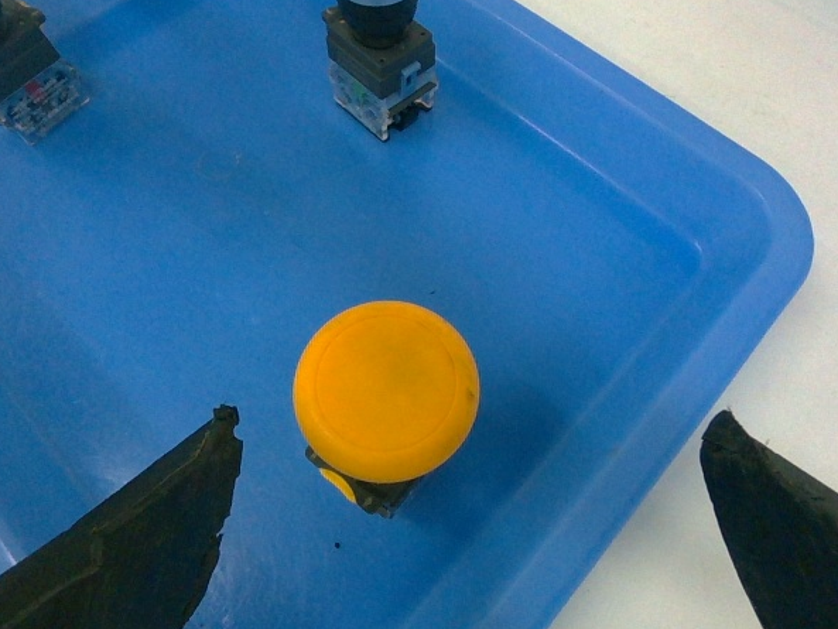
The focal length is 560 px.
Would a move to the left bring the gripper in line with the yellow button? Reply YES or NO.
YES

